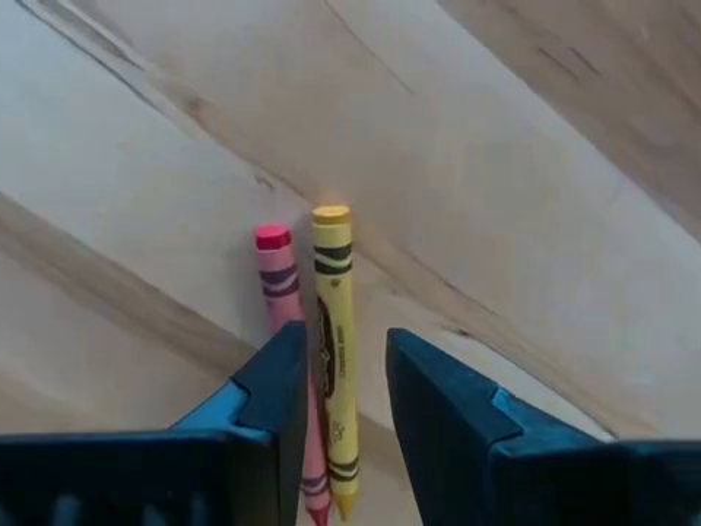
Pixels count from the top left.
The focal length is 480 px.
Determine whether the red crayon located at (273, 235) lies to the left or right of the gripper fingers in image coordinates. Left.
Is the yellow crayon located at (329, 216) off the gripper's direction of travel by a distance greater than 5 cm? No.
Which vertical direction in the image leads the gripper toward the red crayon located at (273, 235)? Up.
